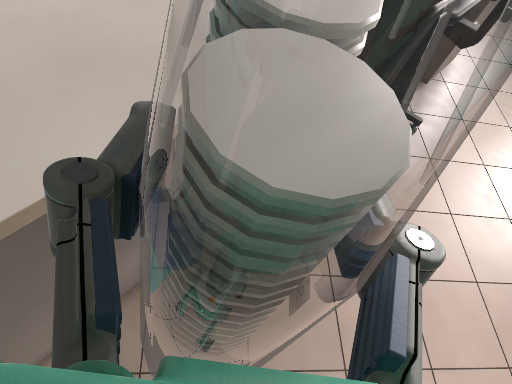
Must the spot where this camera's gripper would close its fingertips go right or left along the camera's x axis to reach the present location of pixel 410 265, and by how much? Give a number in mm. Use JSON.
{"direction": "right", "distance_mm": 39}

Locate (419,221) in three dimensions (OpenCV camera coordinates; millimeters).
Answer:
(693, 125, 1606)

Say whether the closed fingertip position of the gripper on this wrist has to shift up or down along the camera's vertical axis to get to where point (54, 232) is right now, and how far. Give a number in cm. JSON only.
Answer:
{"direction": "down", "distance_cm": 1.7}

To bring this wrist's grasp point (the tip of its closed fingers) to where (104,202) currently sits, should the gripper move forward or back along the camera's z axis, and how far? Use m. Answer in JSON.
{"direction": "back", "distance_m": 0.045}

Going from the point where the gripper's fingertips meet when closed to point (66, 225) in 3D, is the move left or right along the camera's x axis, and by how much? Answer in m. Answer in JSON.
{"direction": "left", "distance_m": 0.039}

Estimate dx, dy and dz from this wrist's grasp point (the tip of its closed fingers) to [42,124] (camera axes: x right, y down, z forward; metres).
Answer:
(-0.204, -0.057, 0.238)

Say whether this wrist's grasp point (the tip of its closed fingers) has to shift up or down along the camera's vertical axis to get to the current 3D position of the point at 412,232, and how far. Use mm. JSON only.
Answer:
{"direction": "down", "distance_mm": 18}

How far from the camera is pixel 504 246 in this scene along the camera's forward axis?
1.639 meters

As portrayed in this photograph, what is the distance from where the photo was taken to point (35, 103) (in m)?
0.377

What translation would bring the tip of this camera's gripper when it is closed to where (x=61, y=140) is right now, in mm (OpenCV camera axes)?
(-183, -41, 233)

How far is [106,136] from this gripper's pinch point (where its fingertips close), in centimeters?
29.1

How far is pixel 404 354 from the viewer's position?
7.0 cm

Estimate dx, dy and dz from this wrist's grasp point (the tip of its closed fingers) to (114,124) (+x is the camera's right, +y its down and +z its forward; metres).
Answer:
(-0.142, -0.061, 0.258)

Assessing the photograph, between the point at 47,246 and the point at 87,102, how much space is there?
1.286ft

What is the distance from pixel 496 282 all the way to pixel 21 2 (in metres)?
1.746

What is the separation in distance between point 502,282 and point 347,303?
27.83 inches

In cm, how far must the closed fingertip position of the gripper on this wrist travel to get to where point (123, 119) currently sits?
30.4

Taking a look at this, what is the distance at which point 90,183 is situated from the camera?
0.084m

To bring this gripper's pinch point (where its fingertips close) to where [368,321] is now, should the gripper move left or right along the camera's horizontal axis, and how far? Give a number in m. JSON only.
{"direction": "right", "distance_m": 0.028}

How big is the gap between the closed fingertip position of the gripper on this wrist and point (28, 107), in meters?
0.339
